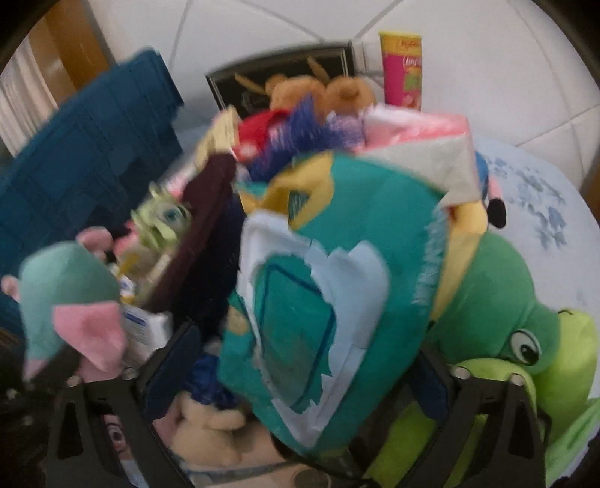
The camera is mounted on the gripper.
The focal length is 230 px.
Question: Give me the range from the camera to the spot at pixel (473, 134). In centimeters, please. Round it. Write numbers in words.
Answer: Thirty-three centimetres.

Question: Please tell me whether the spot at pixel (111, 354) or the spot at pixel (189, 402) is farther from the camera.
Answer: The spot at pixel (189, 402).

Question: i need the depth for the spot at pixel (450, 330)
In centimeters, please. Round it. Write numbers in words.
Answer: Ten centimetres.

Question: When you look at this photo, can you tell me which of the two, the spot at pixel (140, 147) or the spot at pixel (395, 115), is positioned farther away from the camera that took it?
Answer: The spot at pixel (140, 147).

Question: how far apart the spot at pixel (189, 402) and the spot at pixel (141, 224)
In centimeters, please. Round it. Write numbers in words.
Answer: Eighteen centimetres.

